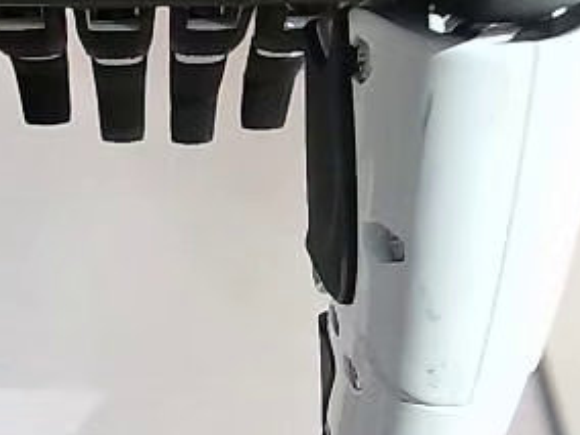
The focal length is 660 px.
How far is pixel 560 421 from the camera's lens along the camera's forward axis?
5.668 feet

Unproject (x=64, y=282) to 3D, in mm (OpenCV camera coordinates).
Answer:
(-261, 77, 739)

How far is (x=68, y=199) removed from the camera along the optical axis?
2.494ft

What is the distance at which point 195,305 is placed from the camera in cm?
89.5

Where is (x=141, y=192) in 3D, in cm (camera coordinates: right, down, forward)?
(-19.6, -3.2, 85.4)

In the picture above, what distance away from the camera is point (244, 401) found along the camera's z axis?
0.937 meters

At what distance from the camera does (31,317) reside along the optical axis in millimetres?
698

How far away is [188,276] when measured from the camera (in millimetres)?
894

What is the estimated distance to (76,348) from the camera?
0.738 m

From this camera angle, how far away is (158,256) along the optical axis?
856 millimetres

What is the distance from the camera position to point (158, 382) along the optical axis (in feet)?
2.706

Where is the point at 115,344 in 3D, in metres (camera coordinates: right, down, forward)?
(-0.210, 0.153, 0.782)
